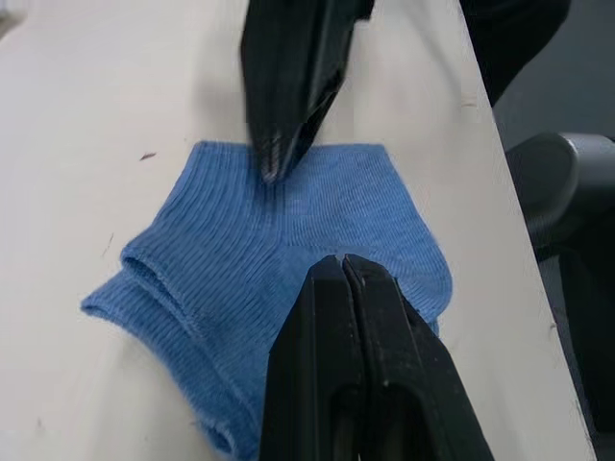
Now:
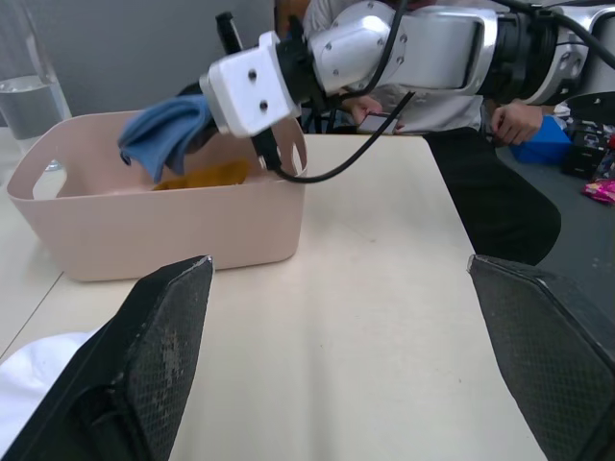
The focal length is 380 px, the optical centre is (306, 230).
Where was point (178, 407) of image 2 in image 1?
on the gripper
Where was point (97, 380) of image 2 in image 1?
on the gripper
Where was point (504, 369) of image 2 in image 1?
on the gripper
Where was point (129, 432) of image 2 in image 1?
on the gripper
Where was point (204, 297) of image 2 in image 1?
on the gripper
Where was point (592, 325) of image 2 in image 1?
on the gripper
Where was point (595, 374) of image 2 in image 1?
on the gripper
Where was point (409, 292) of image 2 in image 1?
out of view
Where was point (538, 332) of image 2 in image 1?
on the gripper
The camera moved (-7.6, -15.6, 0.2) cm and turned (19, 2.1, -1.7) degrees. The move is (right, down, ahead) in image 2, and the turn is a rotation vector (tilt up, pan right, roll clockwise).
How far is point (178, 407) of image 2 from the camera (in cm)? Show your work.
Same point in image 1: it moves with the camera, so can't triangulate
Estimated depth ~ 7.3 cm
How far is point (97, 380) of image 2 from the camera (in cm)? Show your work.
Same point in image 1: it moves with the camera, so can't triangulate
Estimated depth ~ 5.5 cm
